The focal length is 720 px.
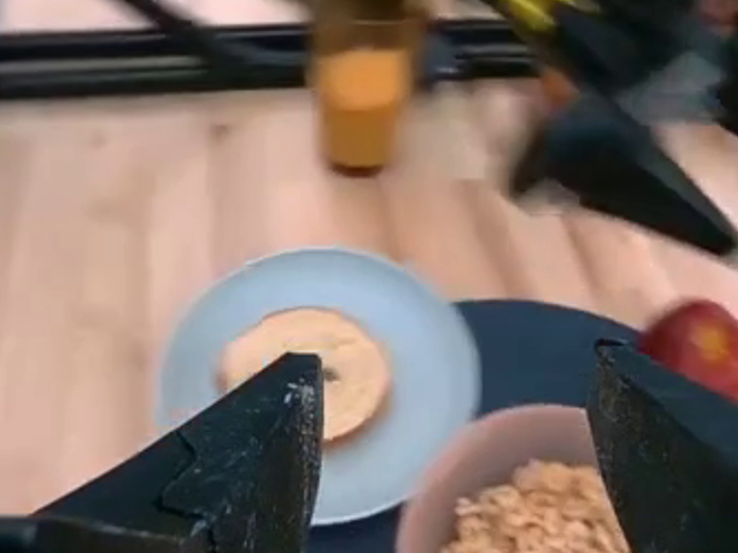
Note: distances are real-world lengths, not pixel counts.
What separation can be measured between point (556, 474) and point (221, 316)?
0.233 meters

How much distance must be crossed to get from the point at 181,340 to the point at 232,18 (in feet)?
1.240

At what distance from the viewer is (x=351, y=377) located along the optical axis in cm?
45.1

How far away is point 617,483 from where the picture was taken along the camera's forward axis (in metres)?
0.099

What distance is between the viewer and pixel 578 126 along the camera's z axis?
0.286m

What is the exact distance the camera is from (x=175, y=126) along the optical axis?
610 mm

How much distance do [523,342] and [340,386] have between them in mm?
137

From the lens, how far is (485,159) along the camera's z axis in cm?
61.0

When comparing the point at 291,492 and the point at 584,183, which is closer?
the point at 291,492

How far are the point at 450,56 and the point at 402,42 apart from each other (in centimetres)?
17.5

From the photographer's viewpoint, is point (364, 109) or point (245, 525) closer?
point (245, 525)

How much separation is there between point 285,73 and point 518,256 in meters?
0.272

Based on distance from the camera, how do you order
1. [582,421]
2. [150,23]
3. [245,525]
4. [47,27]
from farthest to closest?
[47,27]
[150,23]
[582,421]
[245,525]

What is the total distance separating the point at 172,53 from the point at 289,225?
0.719ft

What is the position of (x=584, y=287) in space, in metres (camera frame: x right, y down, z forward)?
(0.164, 0.008, 0.535)

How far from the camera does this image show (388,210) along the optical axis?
0.569 m

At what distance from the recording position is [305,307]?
1.598 ft

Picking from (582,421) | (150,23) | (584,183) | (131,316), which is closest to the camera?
(584,183)

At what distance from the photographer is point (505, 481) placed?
0.418 metres

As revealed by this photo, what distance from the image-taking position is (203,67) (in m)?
0.634

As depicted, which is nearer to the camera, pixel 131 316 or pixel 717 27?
pixel 717 27

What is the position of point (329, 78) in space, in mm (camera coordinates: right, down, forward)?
(-29, -147, 524)

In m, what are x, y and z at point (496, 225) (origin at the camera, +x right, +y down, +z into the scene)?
(0.102, -0.041, 0.565)
